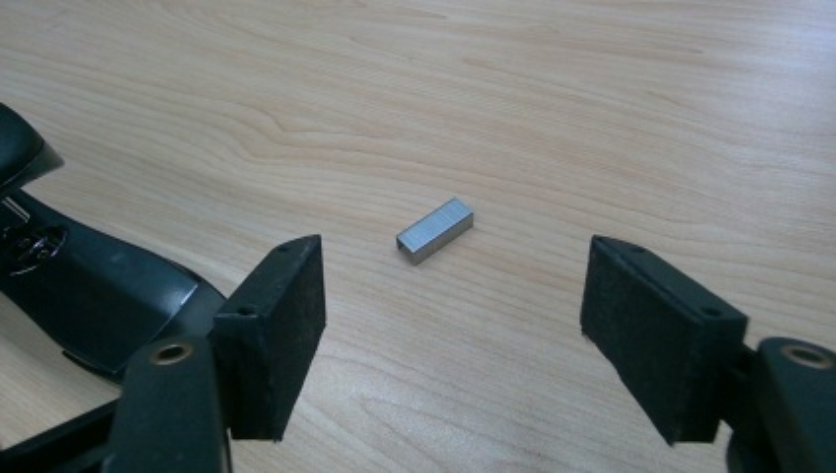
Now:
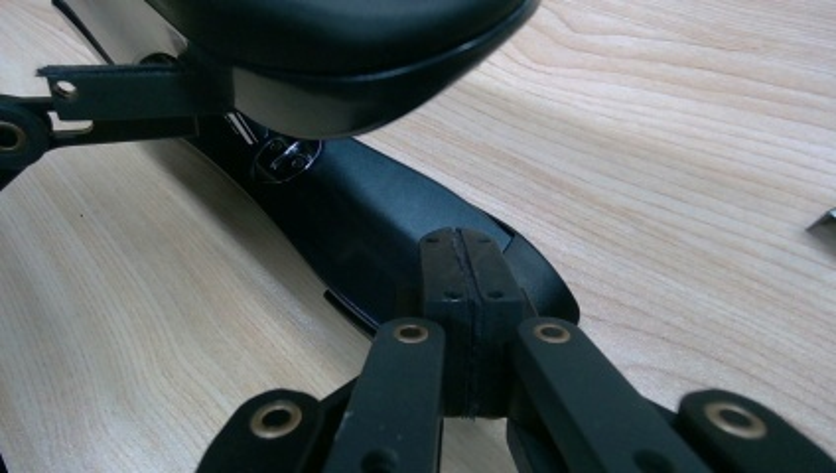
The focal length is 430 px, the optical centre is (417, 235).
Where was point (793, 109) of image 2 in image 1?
[405, 173]
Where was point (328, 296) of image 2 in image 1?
[65, 354]
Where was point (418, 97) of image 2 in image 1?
moved
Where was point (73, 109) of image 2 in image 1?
moved
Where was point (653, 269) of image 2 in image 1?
hidden
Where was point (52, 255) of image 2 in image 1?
out of view
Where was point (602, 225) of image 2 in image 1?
hidden
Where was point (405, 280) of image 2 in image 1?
[119, 328]
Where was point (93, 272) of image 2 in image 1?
out of view
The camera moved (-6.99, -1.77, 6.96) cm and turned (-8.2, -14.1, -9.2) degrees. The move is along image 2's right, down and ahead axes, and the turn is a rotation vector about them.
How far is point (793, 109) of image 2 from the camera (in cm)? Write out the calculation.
Match in image 1: (405, 173)
Lens distortion: small
Without the rotation = (405, 173) rotated by (8.2, 14.1, 9.2) degrees = (529, 113)
Parallax in x = 529 - 793 = -264 px
Pixels from centre = 529 - 417 = 112 px
Depth = (focal length * move right - pixels from centre * move ahead) / parallax = (430 * (-6.99) - 112 * 6.96) / (-264) = (-3005.7 - 779.52) / (-264) = -3785.22 / (-264) = 14.3 cm
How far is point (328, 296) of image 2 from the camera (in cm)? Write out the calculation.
Match in image 1: (65, 354)
Lens distortion: small
Without the rotation = (65, 354) rotated by (8.2, 14.1, 9.2) degrees = (212, 237)
Parallax in x = 212 - 328 = -116 px
Pixels from centre = 212 - 417 = -205 px
Depth = (focal length * move right - pixels from centre * move ahead) / parallax = (430 * (-6.99) - (-205) * 6.96) / (-116) = (-3005.7 - (-1426.8)) / (-116) = -1578.9 / (-116) = 13.6 cm
